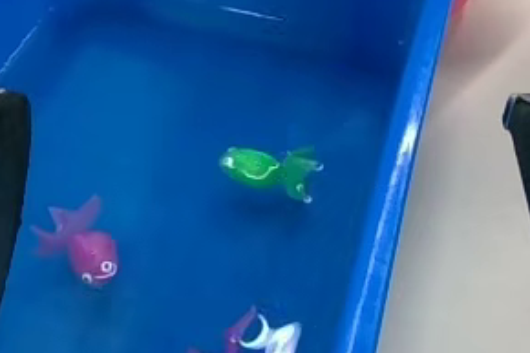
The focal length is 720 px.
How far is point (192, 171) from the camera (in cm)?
30.1
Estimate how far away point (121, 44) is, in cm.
36.9
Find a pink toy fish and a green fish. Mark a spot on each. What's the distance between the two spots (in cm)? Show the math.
Pink toy fish: pixel (92, 251), depth ≈ 26.7 cm
Green fish: pixel (254, 169), depth ≈ 28.2 cm
Difference in the image plane ≈ 6.8 cm
Depth difference = 28.2 − 26.7 = 1.5 cm
Distance = √(difference in the image plane² + depth difference²) = √(6.8² + 1.5²) = 7.0 cm
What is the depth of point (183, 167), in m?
0.303
